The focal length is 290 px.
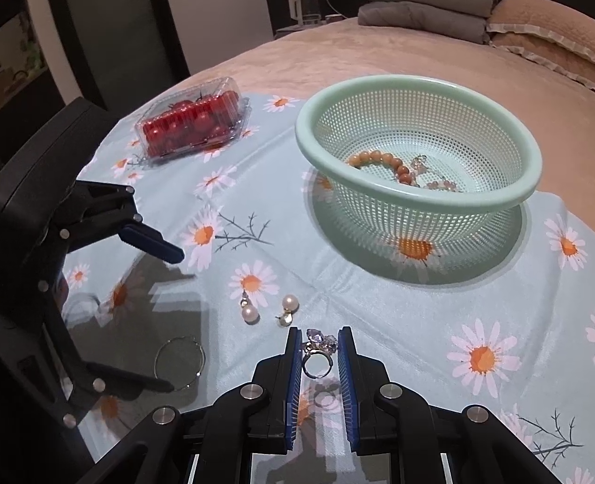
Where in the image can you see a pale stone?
(316, 355)

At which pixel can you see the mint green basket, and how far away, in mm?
(417, 159), 275 mm

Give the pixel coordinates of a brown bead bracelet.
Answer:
(377, 158)

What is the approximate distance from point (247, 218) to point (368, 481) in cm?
23.0

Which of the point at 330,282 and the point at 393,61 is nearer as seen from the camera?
the point at 330,282

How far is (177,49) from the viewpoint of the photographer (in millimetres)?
1450

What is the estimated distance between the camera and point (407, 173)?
260 mm

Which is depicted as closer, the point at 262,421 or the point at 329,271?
the point at 262,421

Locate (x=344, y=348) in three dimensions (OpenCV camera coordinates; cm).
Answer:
(1.8, 4.0, 10.2)

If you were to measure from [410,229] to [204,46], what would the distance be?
2.058 m

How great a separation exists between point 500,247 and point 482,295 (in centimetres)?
5.2

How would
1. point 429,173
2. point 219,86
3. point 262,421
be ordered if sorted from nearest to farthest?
point 262,421
point 429,173
point 219,86

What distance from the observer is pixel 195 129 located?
358mm

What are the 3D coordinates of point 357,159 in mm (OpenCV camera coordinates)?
(59, -84, 280)

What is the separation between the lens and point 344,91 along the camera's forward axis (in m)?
0.259

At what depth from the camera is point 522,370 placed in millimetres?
134

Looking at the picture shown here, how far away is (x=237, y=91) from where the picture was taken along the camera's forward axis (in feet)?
1.315

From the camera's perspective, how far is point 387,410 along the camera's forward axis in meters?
0.068

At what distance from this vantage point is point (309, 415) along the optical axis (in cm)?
14.7

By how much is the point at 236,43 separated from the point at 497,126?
7.074 feet
